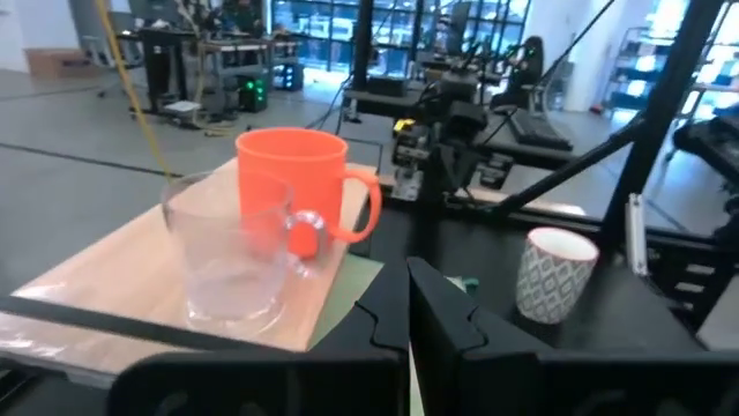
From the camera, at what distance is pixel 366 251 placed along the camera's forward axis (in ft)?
1.97

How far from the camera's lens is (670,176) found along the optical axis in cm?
358.5

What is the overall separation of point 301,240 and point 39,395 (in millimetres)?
300

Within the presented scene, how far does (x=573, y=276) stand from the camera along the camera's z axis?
0.45m

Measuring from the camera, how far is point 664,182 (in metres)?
3.45

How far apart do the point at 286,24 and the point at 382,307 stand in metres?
5.33

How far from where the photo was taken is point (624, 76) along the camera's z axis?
4534 millimetres

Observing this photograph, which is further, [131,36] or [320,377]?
[131,36]

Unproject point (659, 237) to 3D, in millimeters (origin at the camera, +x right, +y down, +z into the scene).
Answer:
(582, 51, 748)

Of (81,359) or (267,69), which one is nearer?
(81,359)

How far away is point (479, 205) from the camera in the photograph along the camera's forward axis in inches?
31.25

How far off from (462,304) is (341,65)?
516.1 cm

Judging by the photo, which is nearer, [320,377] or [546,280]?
[320,377]

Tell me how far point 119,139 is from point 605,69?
541.4 cm

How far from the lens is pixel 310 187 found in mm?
274

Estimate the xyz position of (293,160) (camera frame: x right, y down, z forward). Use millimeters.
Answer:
(-56, -37, 266)

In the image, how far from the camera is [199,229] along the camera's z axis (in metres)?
0.20
